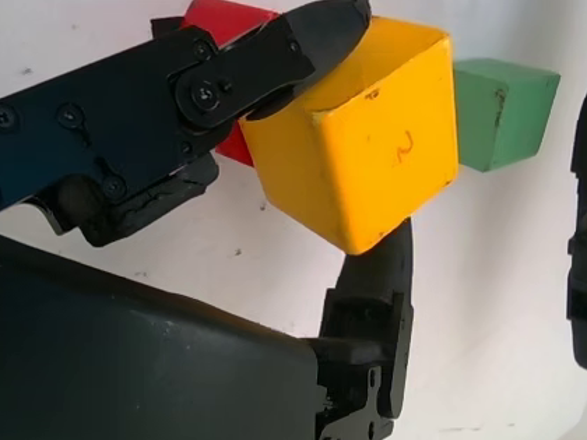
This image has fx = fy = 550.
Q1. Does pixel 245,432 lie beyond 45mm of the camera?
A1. yes

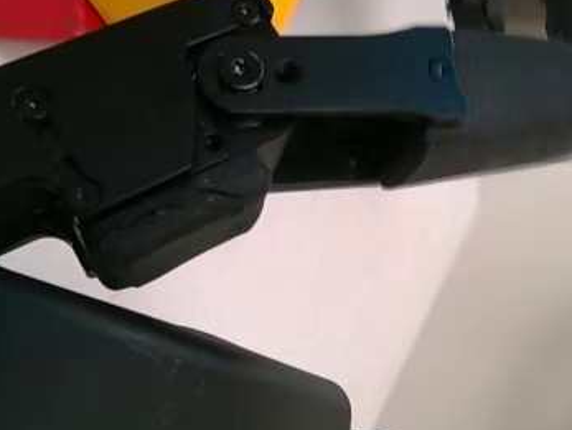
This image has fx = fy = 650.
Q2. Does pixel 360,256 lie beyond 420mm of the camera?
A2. yes

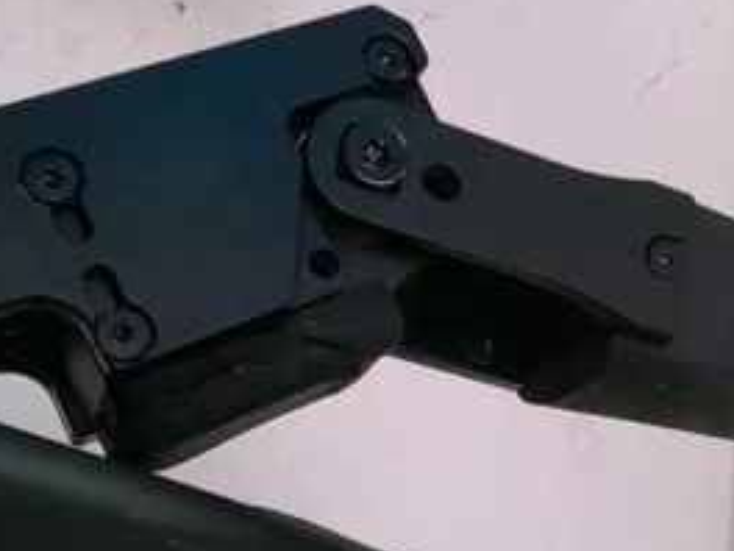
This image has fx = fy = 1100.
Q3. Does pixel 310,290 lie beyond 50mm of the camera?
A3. yes

